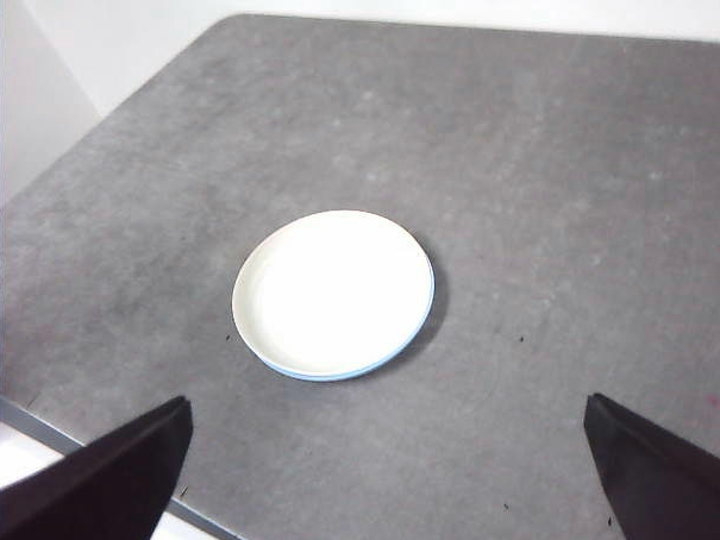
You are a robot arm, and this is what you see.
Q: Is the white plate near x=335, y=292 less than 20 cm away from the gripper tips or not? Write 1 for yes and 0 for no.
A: 0
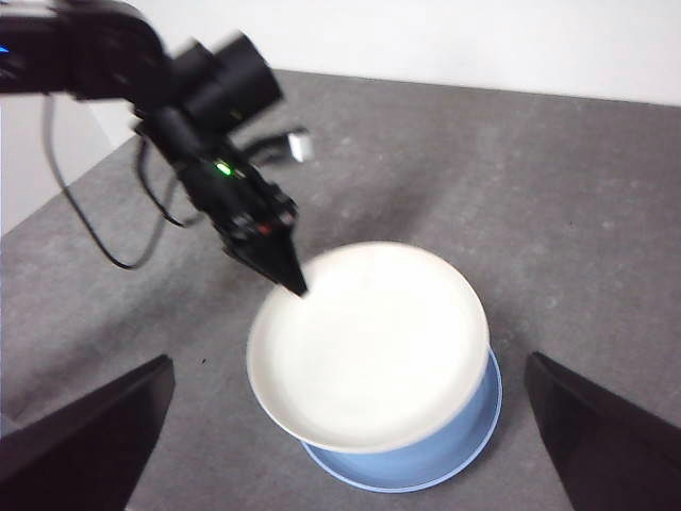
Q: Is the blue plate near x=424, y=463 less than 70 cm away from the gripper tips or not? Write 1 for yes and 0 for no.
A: 1
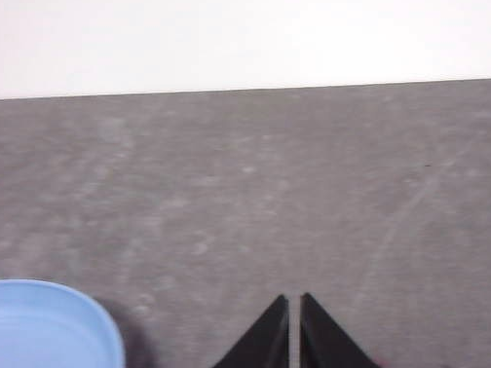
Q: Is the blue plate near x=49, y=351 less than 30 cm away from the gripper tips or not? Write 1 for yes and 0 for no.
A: 1
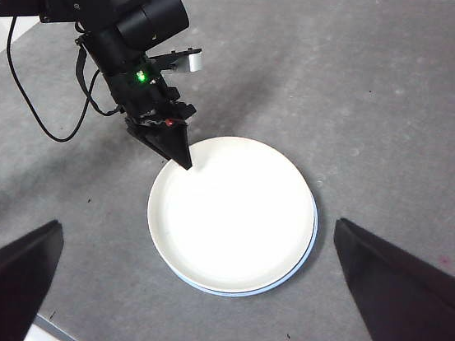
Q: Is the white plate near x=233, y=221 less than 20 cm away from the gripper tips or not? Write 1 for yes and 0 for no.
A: 0
